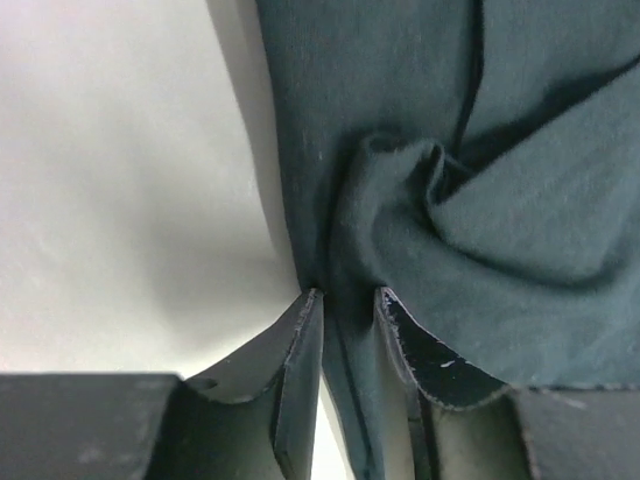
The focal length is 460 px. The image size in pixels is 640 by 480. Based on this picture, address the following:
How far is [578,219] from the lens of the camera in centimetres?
17.8

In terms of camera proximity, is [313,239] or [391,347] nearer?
[391,347]

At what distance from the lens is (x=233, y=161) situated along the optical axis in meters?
0.123

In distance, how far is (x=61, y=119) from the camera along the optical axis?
0.101m

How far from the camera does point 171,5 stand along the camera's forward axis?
0.103 meters

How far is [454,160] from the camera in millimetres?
146

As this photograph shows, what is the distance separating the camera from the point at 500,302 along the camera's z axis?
6.84 inches

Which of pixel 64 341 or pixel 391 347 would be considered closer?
pixel 391 347

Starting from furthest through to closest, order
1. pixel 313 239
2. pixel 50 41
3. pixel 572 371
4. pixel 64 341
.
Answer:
pixel 572 371
pixel 313 239
pixel 64 341
pixel 50 41

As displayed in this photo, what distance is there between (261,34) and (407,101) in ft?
0.159

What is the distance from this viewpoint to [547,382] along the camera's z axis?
0.727 feet

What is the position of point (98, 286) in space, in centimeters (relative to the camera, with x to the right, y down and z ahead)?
(-5.6, 1.2, 11.9)

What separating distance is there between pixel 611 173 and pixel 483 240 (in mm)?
68

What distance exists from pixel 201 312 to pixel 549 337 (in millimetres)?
156

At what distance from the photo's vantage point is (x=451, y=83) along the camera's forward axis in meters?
0.142

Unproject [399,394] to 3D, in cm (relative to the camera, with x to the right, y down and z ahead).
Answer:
(1.2, 2.4, 7.0)

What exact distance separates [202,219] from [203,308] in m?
0.027

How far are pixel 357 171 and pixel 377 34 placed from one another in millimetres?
38

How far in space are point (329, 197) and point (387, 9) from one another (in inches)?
2.15

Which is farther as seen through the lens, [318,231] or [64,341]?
[318,231]

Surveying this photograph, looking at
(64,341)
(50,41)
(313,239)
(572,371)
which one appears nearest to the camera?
(50,41)

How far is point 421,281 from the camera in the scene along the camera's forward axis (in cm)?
15.8

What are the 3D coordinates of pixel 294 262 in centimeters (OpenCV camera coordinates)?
(-0.8, 0.7, 14.4)
